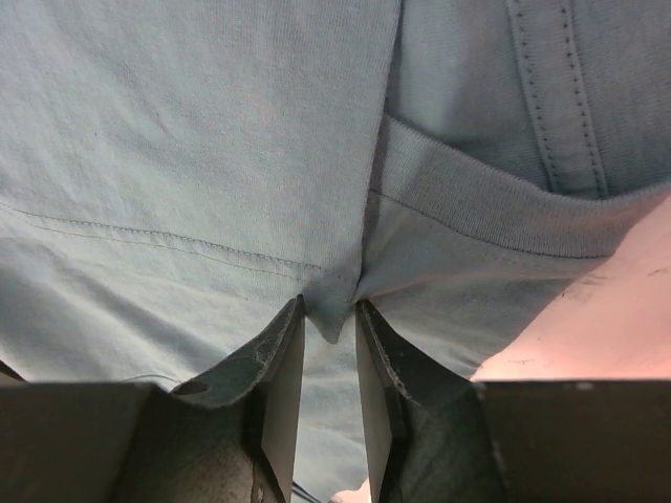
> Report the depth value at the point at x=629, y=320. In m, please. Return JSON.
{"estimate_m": 0.121}
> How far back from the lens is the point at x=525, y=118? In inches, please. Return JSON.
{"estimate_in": 3.7}
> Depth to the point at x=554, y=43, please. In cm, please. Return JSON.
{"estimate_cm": 8.3}
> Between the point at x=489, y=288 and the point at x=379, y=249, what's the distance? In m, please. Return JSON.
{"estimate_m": 0.036}
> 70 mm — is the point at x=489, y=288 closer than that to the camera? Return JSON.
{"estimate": false}
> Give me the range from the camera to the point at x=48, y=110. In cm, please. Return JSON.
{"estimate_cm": 13.1}
